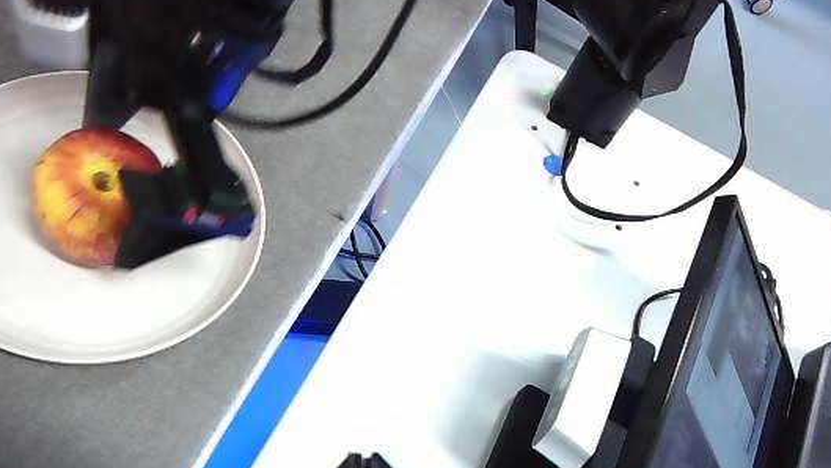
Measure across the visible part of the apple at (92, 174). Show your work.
Physical size ≈ 7.5 cm
Endpoints: (56, 250), (115, 130)
Size in pixels = √((115 - 56)² + (250 - 130)²) = 134 px
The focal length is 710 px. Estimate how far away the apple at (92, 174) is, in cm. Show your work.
Distance = focal length · physical size / size in pixels = 710 · 7.5 / 134 = 39.7 cm
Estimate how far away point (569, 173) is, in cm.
54.8
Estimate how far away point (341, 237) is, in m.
0.485
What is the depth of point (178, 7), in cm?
30.3
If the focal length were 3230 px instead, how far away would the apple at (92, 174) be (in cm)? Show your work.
Distance = focal length · physical size / size in pixels = 3230 · 7.5 / 134 = 180.8 cm
